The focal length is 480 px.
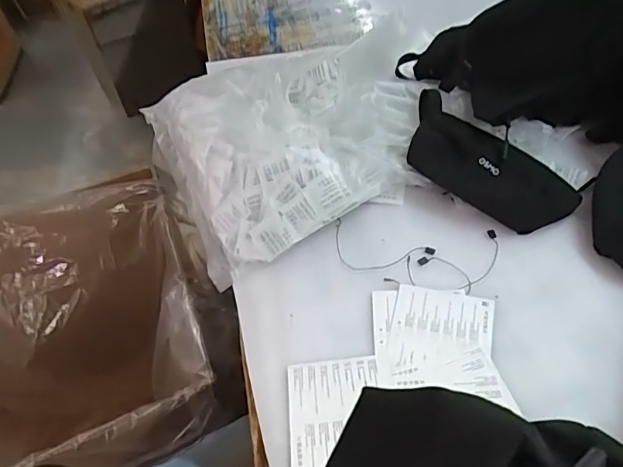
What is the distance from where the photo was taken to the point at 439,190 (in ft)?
1.92

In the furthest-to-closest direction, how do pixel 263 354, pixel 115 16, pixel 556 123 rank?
pixel 115 16
pixel 556 123
pixel 263 354

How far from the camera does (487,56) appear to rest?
0.58 m

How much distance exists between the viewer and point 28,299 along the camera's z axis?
816 millimetres

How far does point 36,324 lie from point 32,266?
0.10m

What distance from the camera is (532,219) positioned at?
1.743ft

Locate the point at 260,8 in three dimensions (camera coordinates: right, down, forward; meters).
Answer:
(-0.119, -0.524, 1.127)

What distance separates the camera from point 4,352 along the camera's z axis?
2.747ft

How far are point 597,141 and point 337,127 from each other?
34.5 centimetres

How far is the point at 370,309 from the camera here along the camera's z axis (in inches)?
18.83

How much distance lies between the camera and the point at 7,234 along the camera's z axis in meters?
0.80

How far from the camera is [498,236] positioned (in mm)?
530

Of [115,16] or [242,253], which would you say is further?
[115,16]

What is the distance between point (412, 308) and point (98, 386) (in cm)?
84.4

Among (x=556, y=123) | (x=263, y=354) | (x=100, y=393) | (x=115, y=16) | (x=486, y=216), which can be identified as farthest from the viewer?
(x=115, y=16)

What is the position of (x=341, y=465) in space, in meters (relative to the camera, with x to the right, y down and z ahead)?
(0.012, 0.095, 0.197)

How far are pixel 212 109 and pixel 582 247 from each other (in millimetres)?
463

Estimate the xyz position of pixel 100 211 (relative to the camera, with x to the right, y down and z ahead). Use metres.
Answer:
(-0.359, -0.038, 0.824)

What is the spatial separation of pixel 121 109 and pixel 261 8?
1.67m

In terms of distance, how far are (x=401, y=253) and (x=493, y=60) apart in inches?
10.28

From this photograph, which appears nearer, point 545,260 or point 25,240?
point 545,260

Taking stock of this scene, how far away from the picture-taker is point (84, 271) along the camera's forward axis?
2.703 feet
